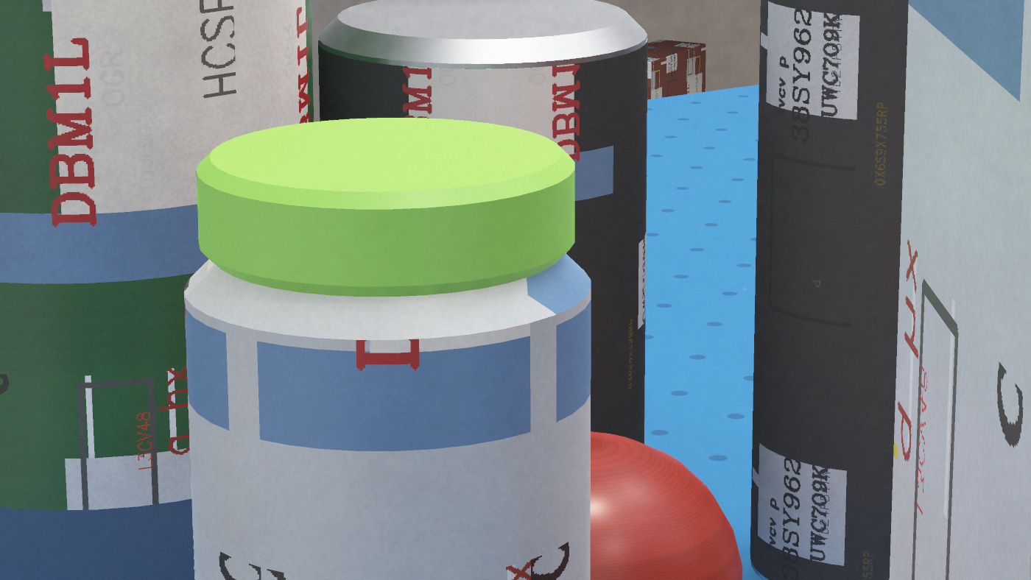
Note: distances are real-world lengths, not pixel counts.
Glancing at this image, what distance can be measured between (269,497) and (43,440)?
0.127 meters

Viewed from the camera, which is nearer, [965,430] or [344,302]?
[965,430]

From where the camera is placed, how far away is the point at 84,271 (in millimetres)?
498

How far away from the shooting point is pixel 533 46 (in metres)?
0.523

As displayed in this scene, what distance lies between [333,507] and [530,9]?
0.630 ft

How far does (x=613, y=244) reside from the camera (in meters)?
0.541

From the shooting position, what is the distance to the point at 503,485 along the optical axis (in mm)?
391

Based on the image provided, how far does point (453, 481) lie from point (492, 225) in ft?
0.120

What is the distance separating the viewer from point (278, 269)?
38.4cm

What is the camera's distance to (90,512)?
1.674ft

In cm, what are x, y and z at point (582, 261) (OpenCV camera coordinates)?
(1.3, -0.6, 53.6)

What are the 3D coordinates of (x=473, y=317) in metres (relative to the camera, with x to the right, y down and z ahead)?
(-0.006, 0.004, 0.384)

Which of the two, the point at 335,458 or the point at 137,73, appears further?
the point at 137,73

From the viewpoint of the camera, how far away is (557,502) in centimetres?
39.9

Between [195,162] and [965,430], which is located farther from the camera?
[195,162]

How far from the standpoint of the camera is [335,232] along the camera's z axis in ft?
1.243

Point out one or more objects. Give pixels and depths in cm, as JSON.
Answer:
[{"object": "jar", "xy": [389, 356], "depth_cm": 38.0}]

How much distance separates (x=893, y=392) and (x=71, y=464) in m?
0.162
